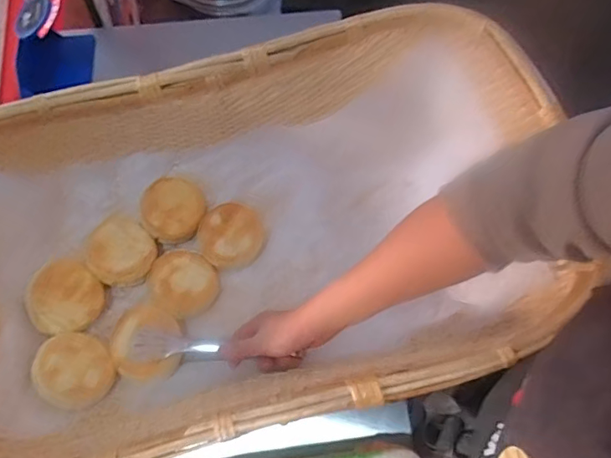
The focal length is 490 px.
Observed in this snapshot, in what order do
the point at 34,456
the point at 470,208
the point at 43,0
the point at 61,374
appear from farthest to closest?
the point at 43,0
the point at 61,374
the point at 34,456
the point at 470,208

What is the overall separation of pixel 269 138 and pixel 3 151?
1.237ft

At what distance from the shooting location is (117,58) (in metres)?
1.011

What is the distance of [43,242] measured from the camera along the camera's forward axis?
2.229 feet

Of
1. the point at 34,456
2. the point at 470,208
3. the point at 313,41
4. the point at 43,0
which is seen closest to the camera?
the point at 470,208

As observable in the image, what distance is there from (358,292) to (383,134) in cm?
29.5

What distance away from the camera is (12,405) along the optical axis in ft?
1.824

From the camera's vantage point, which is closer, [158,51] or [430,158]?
[430,158]

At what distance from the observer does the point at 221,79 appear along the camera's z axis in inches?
26.54

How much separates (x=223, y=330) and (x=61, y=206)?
30.6 centimetres

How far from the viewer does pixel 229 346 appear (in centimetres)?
64.9

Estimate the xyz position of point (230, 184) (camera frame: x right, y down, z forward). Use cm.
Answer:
(-12.1, -7.2, 77.7)

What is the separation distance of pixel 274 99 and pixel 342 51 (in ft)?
0.395

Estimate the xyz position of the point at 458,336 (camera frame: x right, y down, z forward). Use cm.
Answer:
(19.8, 14.0, 65.2)

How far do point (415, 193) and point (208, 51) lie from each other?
560 mm

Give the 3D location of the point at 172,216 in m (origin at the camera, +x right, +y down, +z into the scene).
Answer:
(-0.207, -0.020, 0.748)

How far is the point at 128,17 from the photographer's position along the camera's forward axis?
132.4 cm

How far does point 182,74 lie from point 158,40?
1.344ft

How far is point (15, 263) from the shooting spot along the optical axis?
0.646 metres

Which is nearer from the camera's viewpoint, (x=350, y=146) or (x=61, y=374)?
(x=61, y=374)

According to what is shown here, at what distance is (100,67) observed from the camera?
99.9cm

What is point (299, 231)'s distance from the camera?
0.760 metres

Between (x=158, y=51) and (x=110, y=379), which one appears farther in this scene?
(x=158, y=51)
